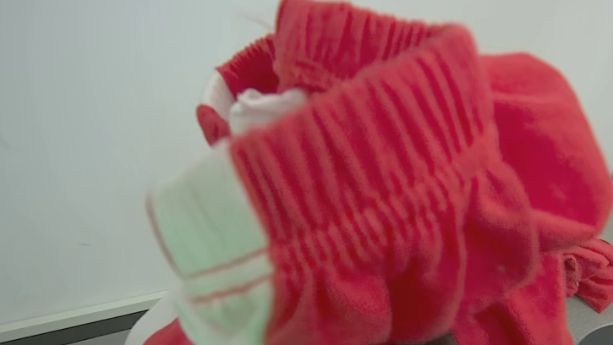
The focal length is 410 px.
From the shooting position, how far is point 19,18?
505mm

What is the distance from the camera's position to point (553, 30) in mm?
895

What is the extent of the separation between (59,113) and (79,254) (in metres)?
0.218

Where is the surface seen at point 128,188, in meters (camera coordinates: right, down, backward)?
(-0.257, 0.025, -0.641)

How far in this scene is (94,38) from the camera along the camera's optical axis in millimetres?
546

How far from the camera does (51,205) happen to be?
601 millimetres

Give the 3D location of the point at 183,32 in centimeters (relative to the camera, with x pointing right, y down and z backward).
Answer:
(-15.5, -17.8, -58.5)

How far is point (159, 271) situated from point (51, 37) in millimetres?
379

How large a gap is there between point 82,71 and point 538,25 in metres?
0.851

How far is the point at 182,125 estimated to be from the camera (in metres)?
0.637

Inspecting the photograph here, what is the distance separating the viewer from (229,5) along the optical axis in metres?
0.596

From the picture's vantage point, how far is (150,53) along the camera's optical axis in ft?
1.902

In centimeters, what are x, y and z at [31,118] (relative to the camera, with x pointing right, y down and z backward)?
(-32.8, -6.2, -55.0)

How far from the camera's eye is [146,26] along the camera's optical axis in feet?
1.849

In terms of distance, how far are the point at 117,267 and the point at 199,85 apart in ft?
1.049

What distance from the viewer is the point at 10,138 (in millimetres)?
549

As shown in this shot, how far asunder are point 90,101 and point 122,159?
0.087 metres

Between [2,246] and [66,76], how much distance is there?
0.252 meters
